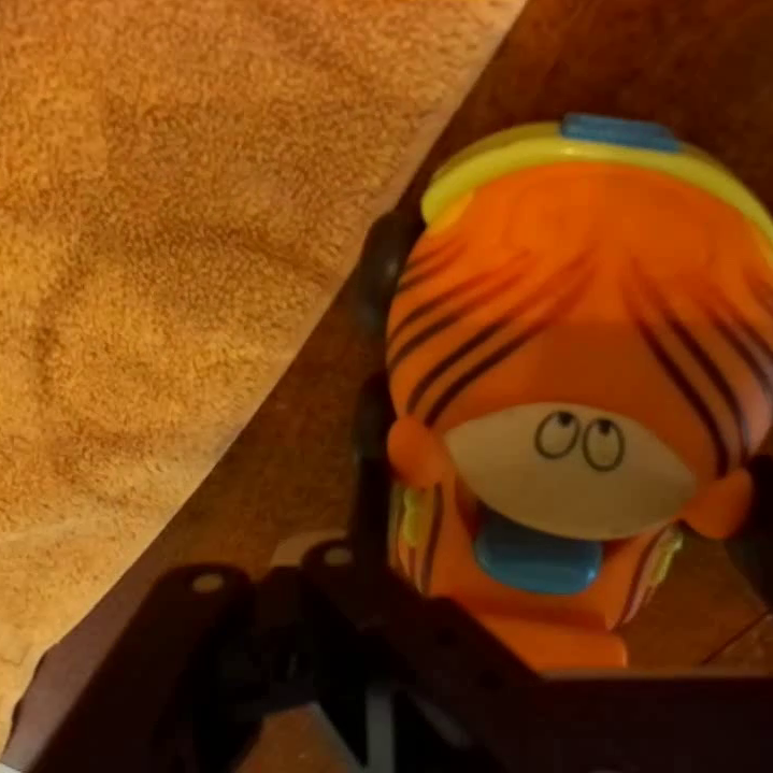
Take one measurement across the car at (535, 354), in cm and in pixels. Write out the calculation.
Real size ≈ 9.6 cm
Opposite edges: (365, 242), (750, 496)
Apparent size = √((750 - 365)² + (496 - 242)²) = 461 px
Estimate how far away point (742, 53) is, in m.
0.159
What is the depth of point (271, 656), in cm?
11.4
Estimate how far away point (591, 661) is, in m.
0.149
